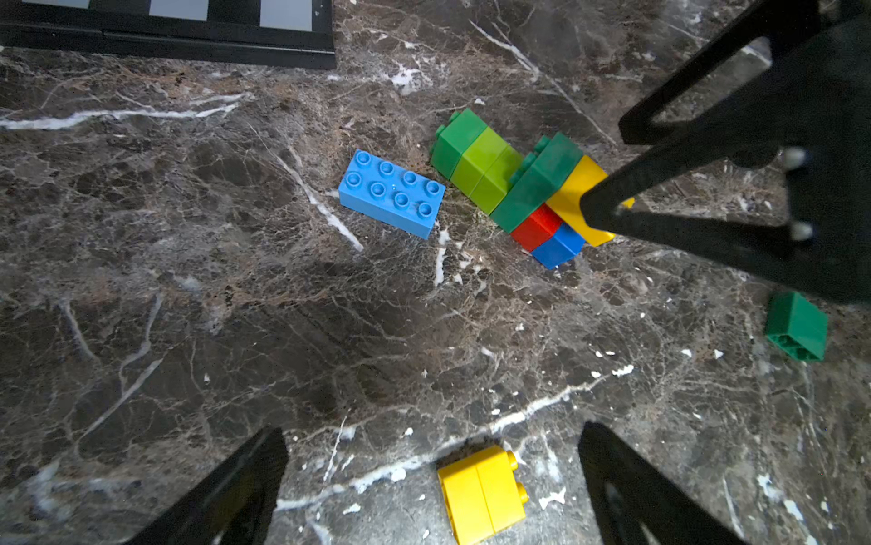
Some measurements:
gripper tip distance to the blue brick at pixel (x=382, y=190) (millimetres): 140
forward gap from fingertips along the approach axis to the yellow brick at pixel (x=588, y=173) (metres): 0.114
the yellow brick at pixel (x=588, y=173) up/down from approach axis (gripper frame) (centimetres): up: 5.3
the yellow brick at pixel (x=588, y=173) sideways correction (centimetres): right: 9.1
